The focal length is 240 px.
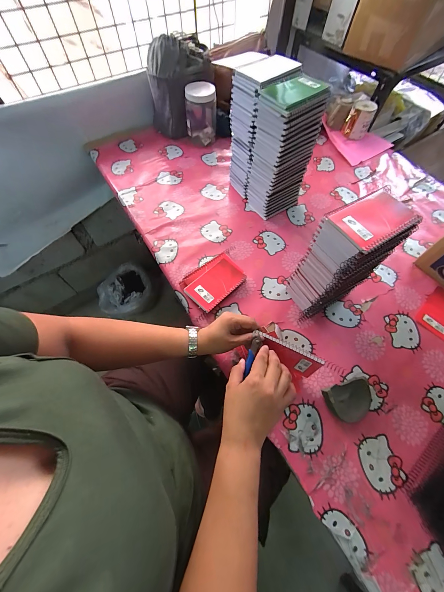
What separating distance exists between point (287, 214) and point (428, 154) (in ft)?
3.753

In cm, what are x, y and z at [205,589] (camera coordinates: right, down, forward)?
(-1.6, 29.3, 24.0)

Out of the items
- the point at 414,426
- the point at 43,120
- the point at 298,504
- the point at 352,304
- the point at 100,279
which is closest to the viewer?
the point at 414,426

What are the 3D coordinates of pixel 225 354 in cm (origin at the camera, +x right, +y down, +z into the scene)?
(0.8, 12.4, 51.0)

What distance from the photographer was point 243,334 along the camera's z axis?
0.439 m

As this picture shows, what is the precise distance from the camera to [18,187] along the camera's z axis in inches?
32.24

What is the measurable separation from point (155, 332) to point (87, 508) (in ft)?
0.861

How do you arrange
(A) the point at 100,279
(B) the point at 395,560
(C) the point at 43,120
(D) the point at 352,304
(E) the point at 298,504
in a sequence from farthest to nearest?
(A) the point at 100,279 → (E) the point at 298,504 → (C) the point at 43,120 → (D) the point at 352,304 → (B) the point at 395,560

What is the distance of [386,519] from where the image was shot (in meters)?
0.385

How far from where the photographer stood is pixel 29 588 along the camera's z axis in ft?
0.430

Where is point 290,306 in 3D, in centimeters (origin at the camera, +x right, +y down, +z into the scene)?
(16.2, 2.5, 57.2)

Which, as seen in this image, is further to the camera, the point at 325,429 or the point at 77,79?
the point at 77,79

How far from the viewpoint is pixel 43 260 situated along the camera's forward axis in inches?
41.79

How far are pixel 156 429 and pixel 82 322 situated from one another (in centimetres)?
20.1

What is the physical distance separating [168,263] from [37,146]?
24.89 inches

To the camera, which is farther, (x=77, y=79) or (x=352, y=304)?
(x=77, y=79)

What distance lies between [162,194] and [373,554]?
915 mm

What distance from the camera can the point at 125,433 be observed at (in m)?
0.248

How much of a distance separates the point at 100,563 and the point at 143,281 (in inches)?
43.82

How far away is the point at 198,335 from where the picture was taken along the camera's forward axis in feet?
1.462

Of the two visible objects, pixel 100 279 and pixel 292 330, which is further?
pixel 100 279

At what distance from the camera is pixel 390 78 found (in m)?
0.780

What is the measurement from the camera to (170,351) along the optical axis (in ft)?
1.391
